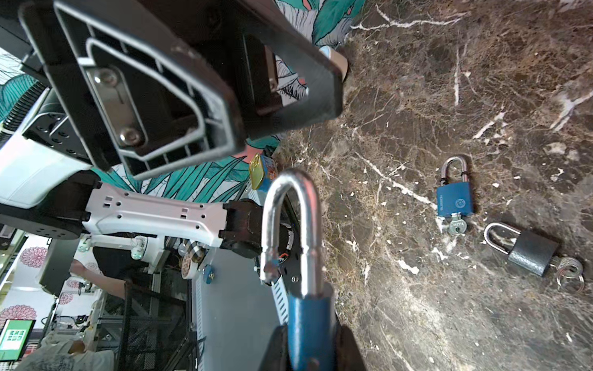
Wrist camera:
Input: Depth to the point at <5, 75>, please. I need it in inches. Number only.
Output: 21.3
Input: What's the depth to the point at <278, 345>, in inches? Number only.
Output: 3.0
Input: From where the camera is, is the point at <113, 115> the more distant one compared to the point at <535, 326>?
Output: no
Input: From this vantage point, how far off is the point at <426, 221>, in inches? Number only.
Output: 13.3
